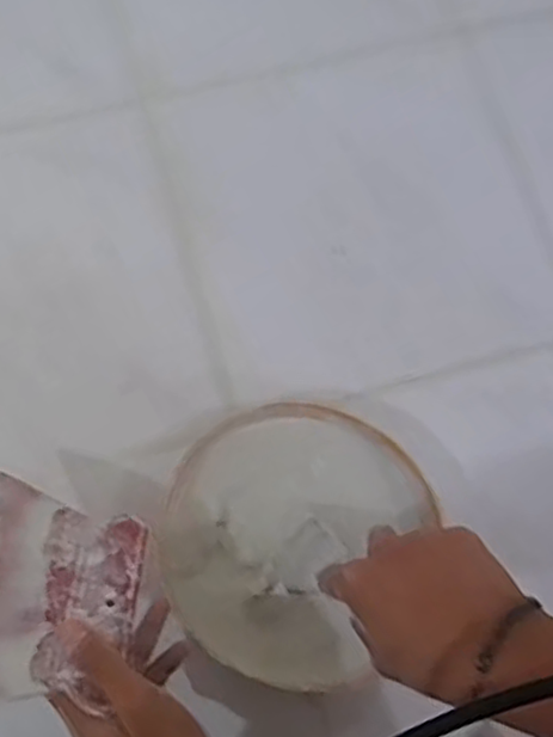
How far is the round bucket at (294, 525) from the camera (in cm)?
58.4
